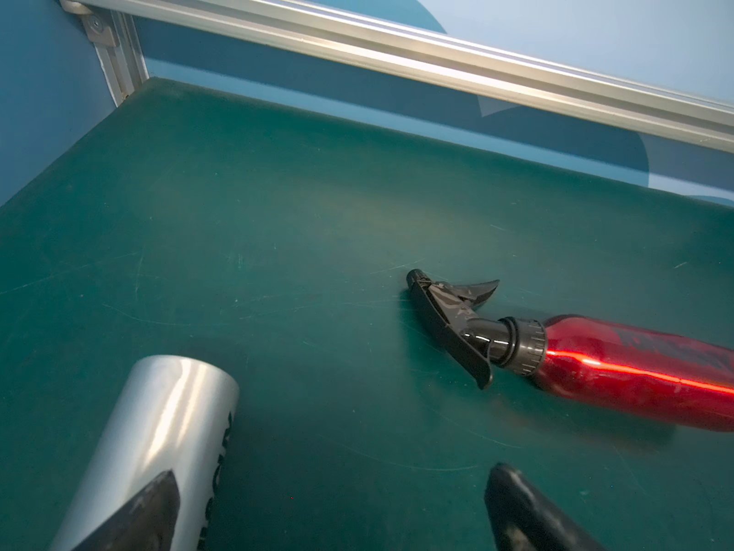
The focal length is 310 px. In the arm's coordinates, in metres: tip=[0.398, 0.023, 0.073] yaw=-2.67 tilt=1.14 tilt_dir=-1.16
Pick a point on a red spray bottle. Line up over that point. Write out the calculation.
Red spray bottle: at (665, 377)
Where the gripper would land: (309, 507)
Offset right in the image ≈ 0.178 m
Offset up in the image ≈ 0.050 m
Image right, in the arm's axes = (cos(yaw), sin(yaw)) = (cos(-2.67), sin(-2.67)) = (-0.891, -0.454)
Image up, in the arm's axes = (-sin(yaw), cos(yaw)) = (0.454, -0.891)
Move = offset right × image right + offset up × image up = 0.178 × (-0.891, -0.454) + 0.050 × (0.454, -0.891) = (-0.136, -0.125) m
Goal = tip + move = (0.398, 0.023) + (-0.136, -0.125) = (0.262, -0.102) m
Distance to move = √((-0.136)² + (-0.125)²) = 0.185 m
Lined up already (within 0.02 m)? 0.185 ≥ 0.02, so no
